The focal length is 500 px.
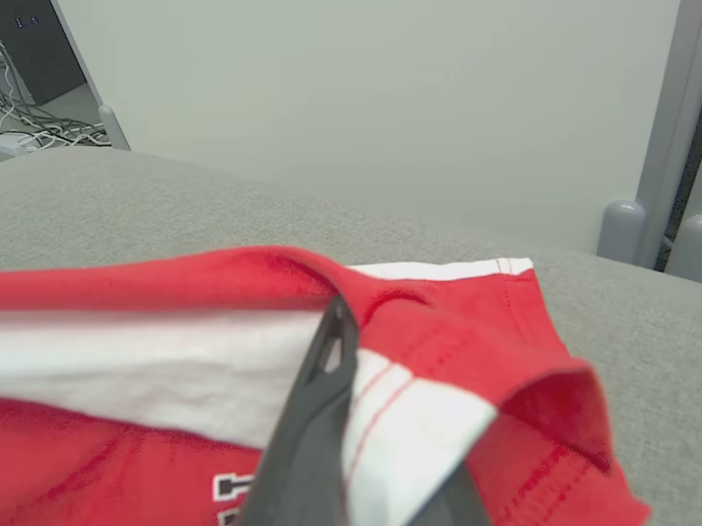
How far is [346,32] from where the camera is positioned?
0.59 metres

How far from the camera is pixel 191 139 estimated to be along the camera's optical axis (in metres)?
0.91

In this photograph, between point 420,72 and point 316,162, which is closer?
point 420,72

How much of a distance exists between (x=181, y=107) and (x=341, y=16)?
16.13 inches

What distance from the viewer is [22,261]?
339 mm

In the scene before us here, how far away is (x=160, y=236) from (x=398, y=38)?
1.172ft

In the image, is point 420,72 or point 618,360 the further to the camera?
point 420,72

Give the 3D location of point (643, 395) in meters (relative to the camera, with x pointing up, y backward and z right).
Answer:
(-0.055, -0.196, 0.120)

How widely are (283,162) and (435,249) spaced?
527mm

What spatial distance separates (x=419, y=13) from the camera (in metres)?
0.52

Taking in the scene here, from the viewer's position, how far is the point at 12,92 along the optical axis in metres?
1.80

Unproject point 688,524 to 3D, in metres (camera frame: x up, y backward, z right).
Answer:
(-0.085, -0.152, 0.110)

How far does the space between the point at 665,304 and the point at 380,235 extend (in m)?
0.17

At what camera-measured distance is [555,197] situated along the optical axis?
1.774 feet

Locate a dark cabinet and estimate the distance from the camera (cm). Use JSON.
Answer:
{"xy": [12, 17], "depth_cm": 170.2}

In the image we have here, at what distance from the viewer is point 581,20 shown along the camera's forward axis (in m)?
0.43

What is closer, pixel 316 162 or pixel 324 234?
pixel 324 234

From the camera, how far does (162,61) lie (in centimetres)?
83.0
